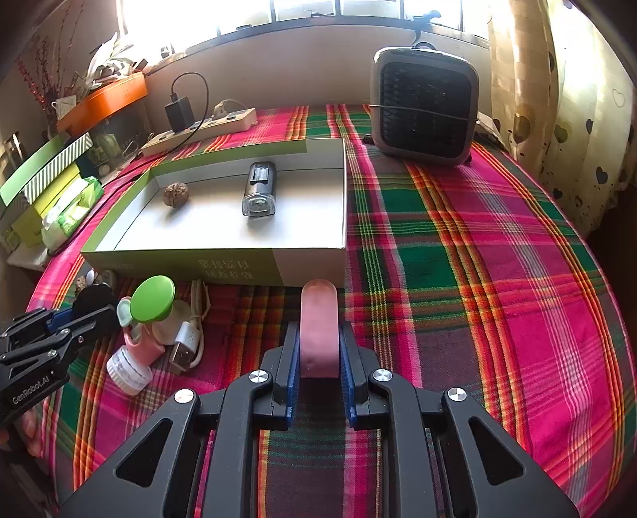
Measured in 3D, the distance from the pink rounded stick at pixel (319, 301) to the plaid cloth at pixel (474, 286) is 11 centimetres.
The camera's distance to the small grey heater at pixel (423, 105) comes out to 19 centimetres.
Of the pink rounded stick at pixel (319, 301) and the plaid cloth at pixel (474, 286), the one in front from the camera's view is the pink rounded stick.
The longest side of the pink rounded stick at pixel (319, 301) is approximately 5 centimetres.
